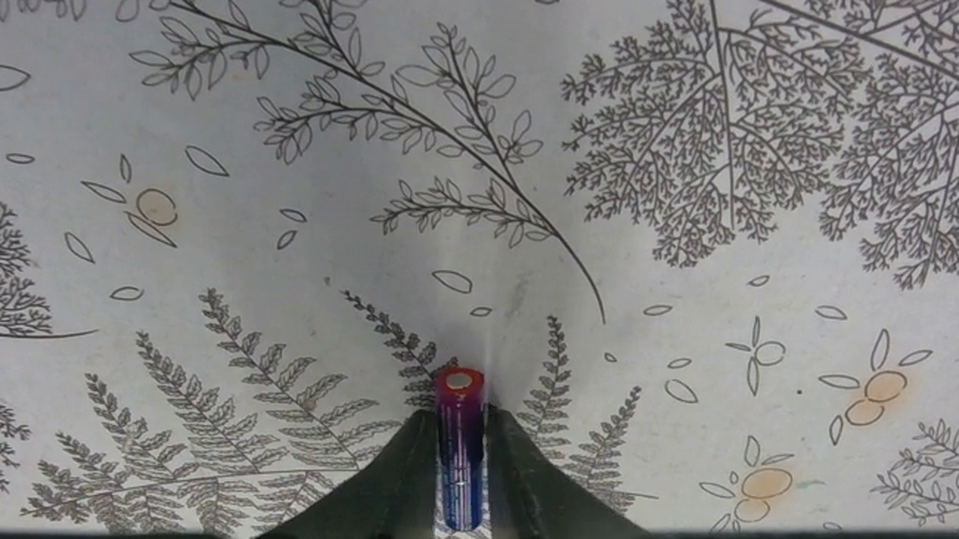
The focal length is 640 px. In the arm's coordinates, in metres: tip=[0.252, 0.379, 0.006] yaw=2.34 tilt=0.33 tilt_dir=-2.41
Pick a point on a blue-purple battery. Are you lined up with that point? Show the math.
Blue-purple battery: at (461, 383)
Spot straight below the gripper: (461, 425)
Error right in the picture ≈ 0.000 m
Error up in the picture ≈ 0.013 m
Picture right, in the arm's axes = (cos(yaw), sin(yaw)) = (cos(2.34), sin(2.34)) = (-0.696, 0.718)
Picture up, in the arm's axes = (-sin(yaw), cos(yaw)) = (-0.718, -0.696)
Move = error right * picture right + error up * picture up = 0.000 * (-0.696, 0.718) + 0.013 * (-0.718, -0.696) = (-0.009, -0.009) m
Target = tip + move = (0.252, 0.379) + (-0.009, -0.009) = (0.243, 0.370) m
Length of the move = sqrt((-0.009)^2 + (-0.009)^2) = 0.013 m
Lined up (within 0.02 m)? 0.013 < 0.02, so yes
